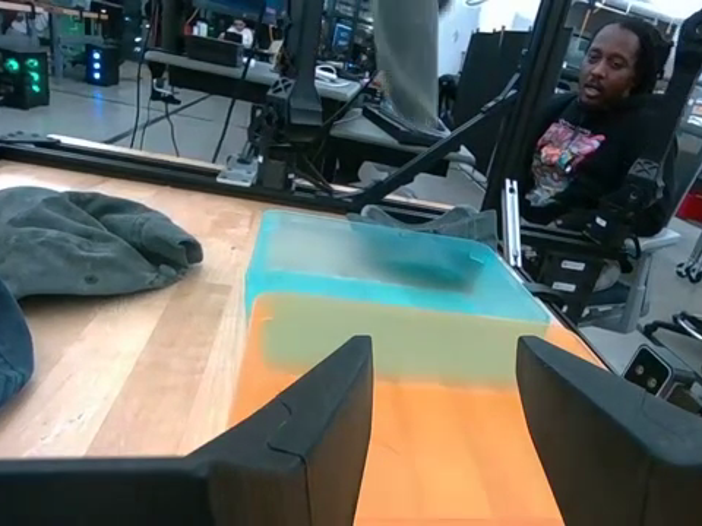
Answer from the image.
How far from the point at (578, 310) is the point at (691, 357)?
Options: 2.291 meters | 3.233 meters | 1.623 meters
2.291 meters
Estimate how far from the lens the point at (357, 433) is.
Options: 0.018 meters | 0.039 meters | 0.086 meters | 0.187 meters
0.086 meters
Between the point at (79, 243) and the point at (359, 124), what's the distance?
Options: 2.044 meters | 0.948 meters
0.948 meters
What's the z-distance of the point at (578, 310) from the camera?
Options: 1.476 meters | 2.490 meters | 0.875 meters
0.875 meters
Give an estimate of the distance between the point at (357, 433) and the point at (122, 224).
Options: 0.162 meters | 0.444 meters | 0.098 meters | 0.268 meters
0.444 meters
Depth reading at the point at (122, 224)?
Options: 0.997 meters | 0.468 meters
0.468 meters
Estimate the distance from the camera to the point at (359, 124).
Options: 2.751 meters | 5.965 meters | 1.269 meters
1.269 meters
Out of the point at (13, 54) and the point at (79, 243), which one is the farther away?
Options: the point at (13, 54) | the point at (79, 243)
the point at (13, 54)
